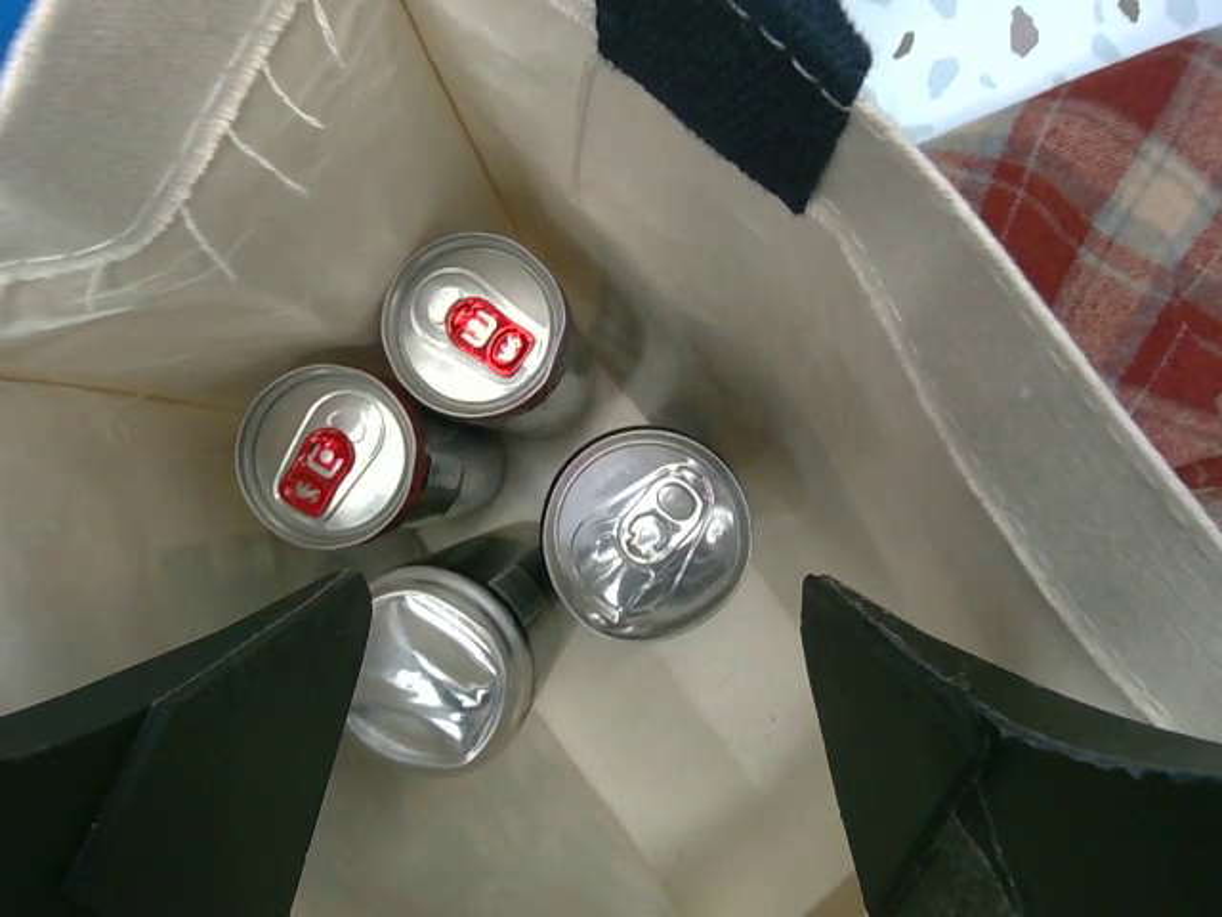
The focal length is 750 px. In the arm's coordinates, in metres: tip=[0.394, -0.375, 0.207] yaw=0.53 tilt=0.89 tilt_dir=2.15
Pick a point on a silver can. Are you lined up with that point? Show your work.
Silver can: pixel (646, 514)
Where the gripper would land if lowered straight down: (598, 567)
Error right in the picture: about 0.013 m
Error up in the picture: about 0.014 m
Picture right, in the arm's axes = (cos(yaw), sin(yaw)) = (cos(0.53), sin(0.53)) = (0.863, 0.506)
Picture up, in the arm's axes = (-sin(yaw), cos(yaw)) = (-0.506, 0.863)
Move = error right * picture right + error up * picture up = 0.013 * (0.863, 0.506) + 0.014 * (-0.506, 0.863) = (0.004, 0.019) m
Target = tip + move = (0.394, -0.375) + (0.004, 0.019) = (0.398, -0.356) m
Distance to move = sqrt(0.004^2 + 0.019^2) = 0.019 m
Lined up (within 0.02 m)? 0.019 < 0.02, so yes
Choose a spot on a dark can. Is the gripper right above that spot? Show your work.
Dark can: pixel (346, 463)
Where the gripper would land if lowered straight down: (598, 567)
Error right in the picture: about -0.071 m
Error up in the picture: about 0.027 m
Picture right, in the arm's axes = (cos(yaw), sin(yaw)) = (cos(0.53), sin(0.53)) = (0.863, 0.506)
Picture up, in the arm's axes = (-sin(yaw), cos(yaw)) = (-0.506, 0.863)
Move = error right * picture right + error up * picture up = -0.071 * (0.863, 0.506) + 0.027 * (-0.506, 0.863) = (-0.075, -0.013) m
Target = tip + move = (0.394, -0.375) + (-0.075, -0.013) = (0.319, -0.388) m
Distance to move = sqrt((-0.075)^2 + (-0.013)^2) = 0.076 m
Lined up (within 0.02 m)? 0.076 >= 0.02, so no
